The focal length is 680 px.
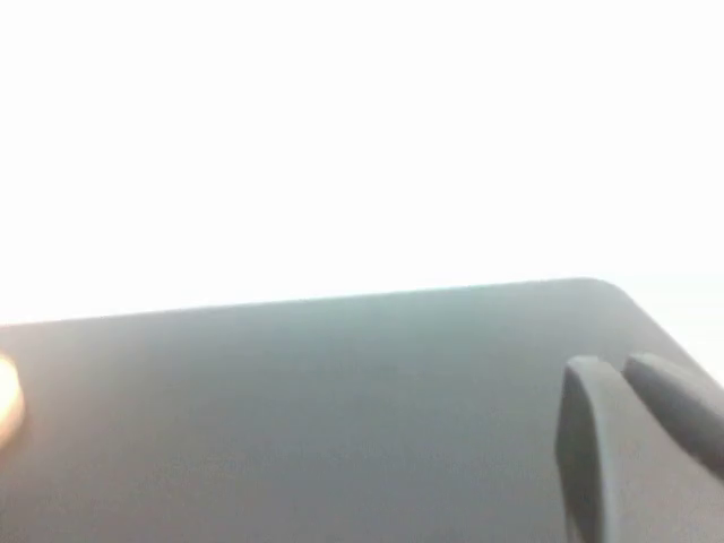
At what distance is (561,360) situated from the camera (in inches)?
20.18

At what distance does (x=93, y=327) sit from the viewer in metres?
0.589

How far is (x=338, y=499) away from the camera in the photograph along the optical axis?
387mm

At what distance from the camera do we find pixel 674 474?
7.3 cm

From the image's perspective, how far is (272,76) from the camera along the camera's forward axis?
22.52 inches

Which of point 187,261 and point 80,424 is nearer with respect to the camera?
point 80,424

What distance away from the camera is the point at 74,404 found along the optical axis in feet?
1.591

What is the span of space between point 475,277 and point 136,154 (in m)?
0.330

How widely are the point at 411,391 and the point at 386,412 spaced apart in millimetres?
29

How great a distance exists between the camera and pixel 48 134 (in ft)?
1.962

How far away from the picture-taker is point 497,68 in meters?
0.566

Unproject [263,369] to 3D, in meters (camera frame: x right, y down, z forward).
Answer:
(-0.068, 0.068, 0.517)

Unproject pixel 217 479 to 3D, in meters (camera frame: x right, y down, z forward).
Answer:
(-0.080, 0.118, 0.406)

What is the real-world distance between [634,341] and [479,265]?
0.163 metres

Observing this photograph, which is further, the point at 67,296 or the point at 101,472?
the point at 67,296

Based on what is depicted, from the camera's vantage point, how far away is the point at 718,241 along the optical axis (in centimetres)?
63.5

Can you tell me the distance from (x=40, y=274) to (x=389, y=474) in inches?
16.69

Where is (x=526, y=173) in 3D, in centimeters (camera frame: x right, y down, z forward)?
(15.4, -9.4, 60.7)

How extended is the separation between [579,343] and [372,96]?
263 mm

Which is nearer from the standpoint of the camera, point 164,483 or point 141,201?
point 164,483

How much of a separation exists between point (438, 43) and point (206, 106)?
201 mm
